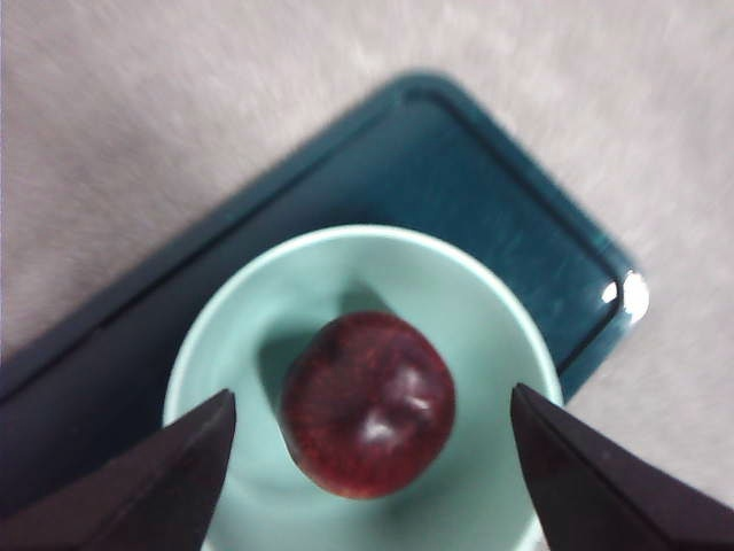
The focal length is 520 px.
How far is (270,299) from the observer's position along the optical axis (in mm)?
198

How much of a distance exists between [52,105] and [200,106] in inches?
2.50

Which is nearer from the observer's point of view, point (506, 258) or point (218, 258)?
point (218, 258)

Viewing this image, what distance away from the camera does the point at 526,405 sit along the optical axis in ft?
0.362

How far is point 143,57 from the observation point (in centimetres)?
24.8

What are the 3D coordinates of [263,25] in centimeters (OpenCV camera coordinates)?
(-5.7, -12.6, 26.4)

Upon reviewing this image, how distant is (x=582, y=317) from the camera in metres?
0.245

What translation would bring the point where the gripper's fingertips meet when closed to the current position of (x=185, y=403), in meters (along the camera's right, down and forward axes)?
(-0.059, 0.009, 0.036)

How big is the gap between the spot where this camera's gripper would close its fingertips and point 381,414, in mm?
51

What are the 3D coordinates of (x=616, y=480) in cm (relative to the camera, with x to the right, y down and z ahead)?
(3.7, 3.1, 8.0)

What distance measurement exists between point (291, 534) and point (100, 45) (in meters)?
0.233

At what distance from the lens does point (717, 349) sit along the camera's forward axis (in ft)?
0.839

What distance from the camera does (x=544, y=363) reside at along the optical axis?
0.572 ft

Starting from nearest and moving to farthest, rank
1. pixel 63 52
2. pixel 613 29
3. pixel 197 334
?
pixel 197 334 < pixel 63 52 < pixel 613 29

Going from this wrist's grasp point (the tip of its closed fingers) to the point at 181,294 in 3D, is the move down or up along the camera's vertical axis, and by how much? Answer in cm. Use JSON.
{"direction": "up", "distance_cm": 2.2}

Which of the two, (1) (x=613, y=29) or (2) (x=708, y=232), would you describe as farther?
(1) (x=613, y=29)

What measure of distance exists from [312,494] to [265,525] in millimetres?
23

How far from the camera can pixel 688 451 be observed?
23.9cm

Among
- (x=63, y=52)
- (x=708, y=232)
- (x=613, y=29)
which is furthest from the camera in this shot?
(x=613, y=29)

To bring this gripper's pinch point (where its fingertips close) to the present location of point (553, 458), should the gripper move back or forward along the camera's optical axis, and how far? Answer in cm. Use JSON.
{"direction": "back", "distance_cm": 2.5}

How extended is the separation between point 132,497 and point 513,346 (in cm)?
13.4

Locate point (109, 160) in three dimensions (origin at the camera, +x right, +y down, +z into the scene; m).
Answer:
(-0.118, -0.051, 0.231)

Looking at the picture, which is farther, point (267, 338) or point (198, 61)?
point (198, 61)

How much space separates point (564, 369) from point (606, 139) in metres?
0.129

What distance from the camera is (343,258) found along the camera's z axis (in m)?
0.194

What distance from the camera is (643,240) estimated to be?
0.872 feet
